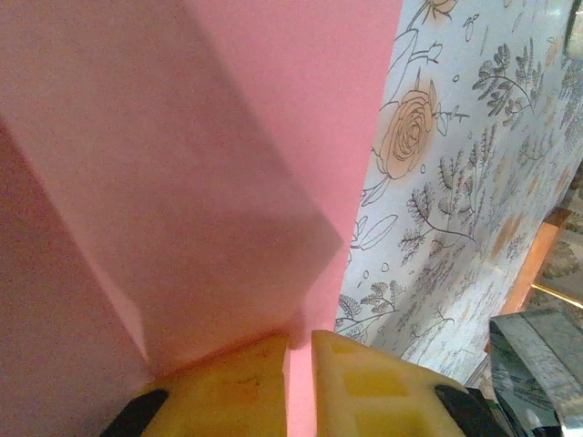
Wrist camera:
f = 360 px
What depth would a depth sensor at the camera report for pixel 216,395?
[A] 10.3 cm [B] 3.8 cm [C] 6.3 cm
C
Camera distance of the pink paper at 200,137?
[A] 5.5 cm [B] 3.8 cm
A
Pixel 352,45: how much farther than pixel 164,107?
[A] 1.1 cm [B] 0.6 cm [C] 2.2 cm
C
